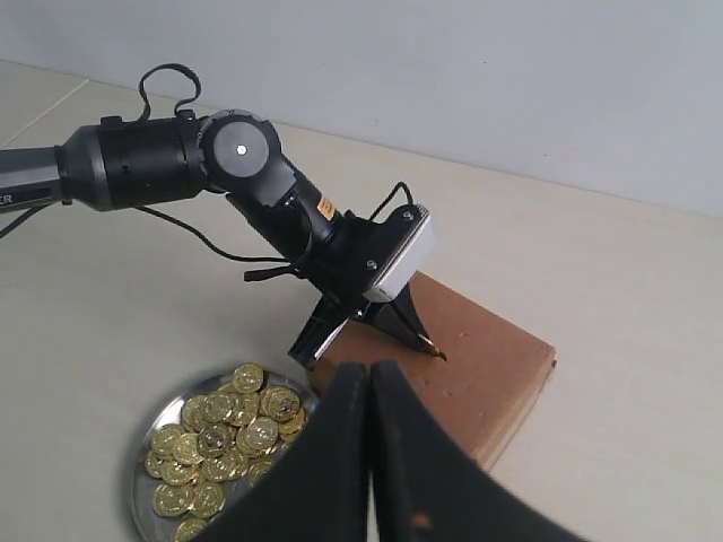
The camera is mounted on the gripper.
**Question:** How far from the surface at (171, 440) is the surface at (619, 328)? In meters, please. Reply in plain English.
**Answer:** The Euclidean distance from the surface at (619, 328) to the surface at (171, 440) measures 0.493 m.

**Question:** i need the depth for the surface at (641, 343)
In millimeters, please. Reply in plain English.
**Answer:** The z-distance from the camera to the surface at (641, 343) is 605 mm.

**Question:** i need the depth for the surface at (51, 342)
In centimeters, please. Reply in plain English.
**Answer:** Along the camera's viewing axis, the surface at (51, 342) is 66.5 cm out.

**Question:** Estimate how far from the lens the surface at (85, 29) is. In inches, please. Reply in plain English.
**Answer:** From where the picture was taken, the surface at (85, 29) is about 38.7 in away.

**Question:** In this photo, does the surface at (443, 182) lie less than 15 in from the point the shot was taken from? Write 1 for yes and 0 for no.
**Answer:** 0

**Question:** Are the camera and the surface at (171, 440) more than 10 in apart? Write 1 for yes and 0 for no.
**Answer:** 1

